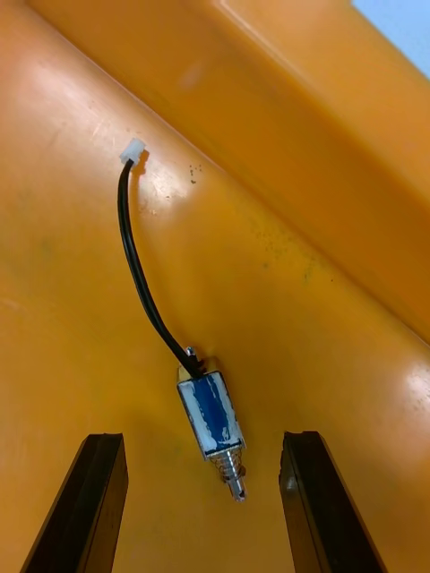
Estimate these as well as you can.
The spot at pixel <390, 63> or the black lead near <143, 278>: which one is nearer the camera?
The spot at pixel <390, 63> is closer to the camera.
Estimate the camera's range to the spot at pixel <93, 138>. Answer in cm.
Somewhere near 11.9cm.
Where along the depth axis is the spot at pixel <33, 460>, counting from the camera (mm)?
It's about 129mm away.
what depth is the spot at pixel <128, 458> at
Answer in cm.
About 13.1cm from the camera.
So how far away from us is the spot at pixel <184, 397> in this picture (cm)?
Looks like 11.6cm.
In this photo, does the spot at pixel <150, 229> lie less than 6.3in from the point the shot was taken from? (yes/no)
Yes.
